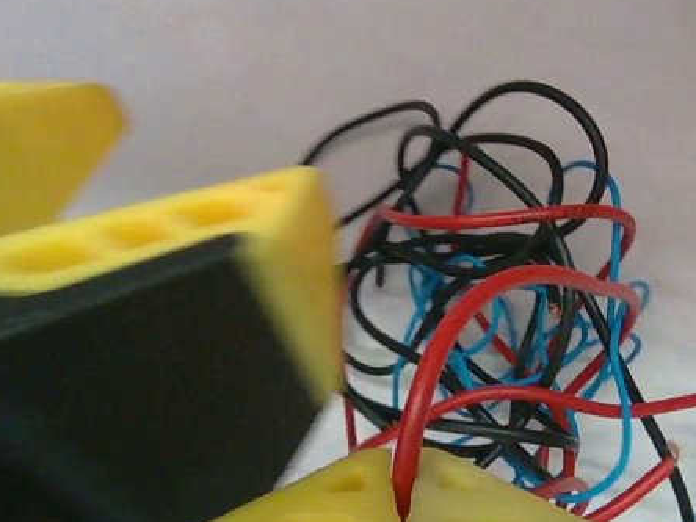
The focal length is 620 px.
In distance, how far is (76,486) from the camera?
0.245ft

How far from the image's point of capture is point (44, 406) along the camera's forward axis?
0.068 meters

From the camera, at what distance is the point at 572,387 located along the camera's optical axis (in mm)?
195

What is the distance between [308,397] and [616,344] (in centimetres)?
12.2

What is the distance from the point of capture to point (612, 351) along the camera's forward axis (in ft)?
0.589

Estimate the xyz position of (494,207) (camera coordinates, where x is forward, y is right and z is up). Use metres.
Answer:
(0.212, 0.051, 0.019)

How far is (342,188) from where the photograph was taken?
0.235 m

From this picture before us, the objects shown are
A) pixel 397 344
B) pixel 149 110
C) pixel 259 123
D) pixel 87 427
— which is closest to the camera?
pixel 87 427

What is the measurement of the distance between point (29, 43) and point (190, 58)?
9.4 cm

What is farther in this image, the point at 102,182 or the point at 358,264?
the point at 102,182

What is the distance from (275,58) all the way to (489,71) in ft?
0.288

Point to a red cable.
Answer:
[416, 387]

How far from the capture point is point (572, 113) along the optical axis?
200 millimetres

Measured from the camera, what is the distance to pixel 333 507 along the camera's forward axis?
7.4 centimetres

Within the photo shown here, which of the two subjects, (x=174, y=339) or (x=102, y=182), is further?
(x=102, y=182)

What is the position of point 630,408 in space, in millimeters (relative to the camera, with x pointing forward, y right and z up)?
(182, 87, -45)

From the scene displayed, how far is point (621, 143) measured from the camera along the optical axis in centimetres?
19.6
